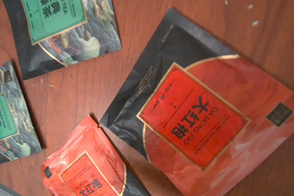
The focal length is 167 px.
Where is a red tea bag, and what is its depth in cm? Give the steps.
Location: (197, 117)
Endpoints: (132, 70), (263, 160)
Span in the image = √((263 - 132)² + (160 - 70)²) = 159 px
Real span ≈ 9.1 cm
Depth = focal length · real span / span in the image = 167 · 9.1 / 159 = 9.6 cm
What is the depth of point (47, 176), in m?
0.151
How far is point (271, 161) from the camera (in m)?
0.094
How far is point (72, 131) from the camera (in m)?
0.136
